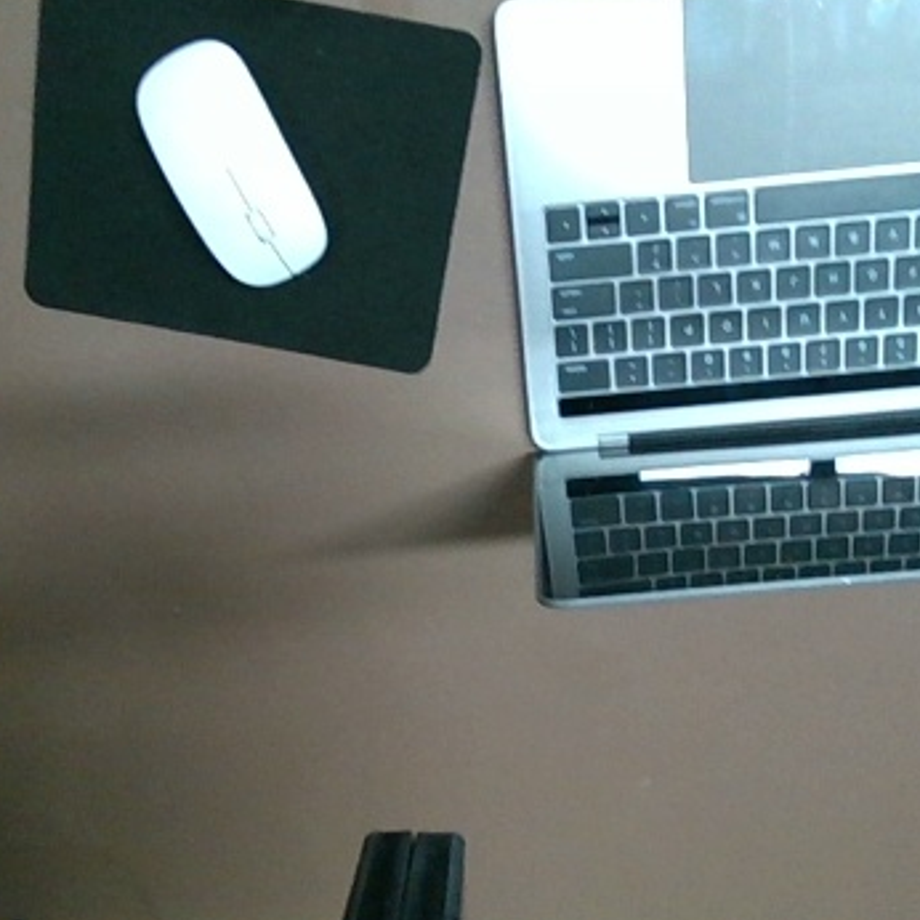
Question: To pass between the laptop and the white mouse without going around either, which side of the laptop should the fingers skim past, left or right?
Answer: left

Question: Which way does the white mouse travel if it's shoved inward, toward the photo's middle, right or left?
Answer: right

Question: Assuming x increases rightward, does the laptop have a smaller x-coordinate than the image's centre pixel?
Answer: no

